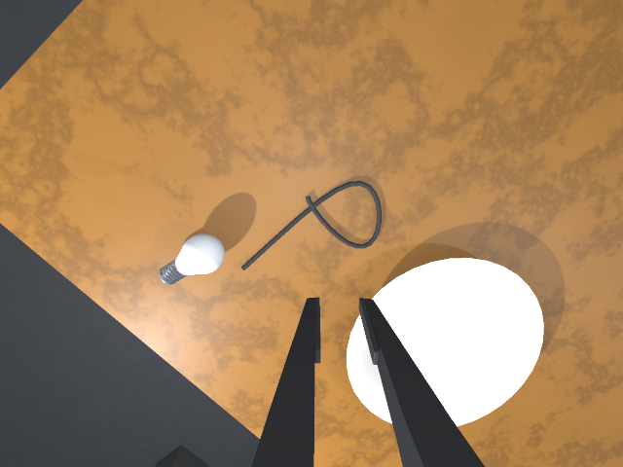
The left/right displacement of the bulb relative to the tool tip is 10 cm to the left.
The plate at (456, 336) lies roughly 21 cm from the fingertips.
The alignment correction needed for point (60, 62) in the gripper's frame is 19 cm to the left and 12 cm up.
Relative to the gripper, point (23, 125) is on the left.
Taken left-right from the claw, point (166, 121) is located 13 cm to the left.
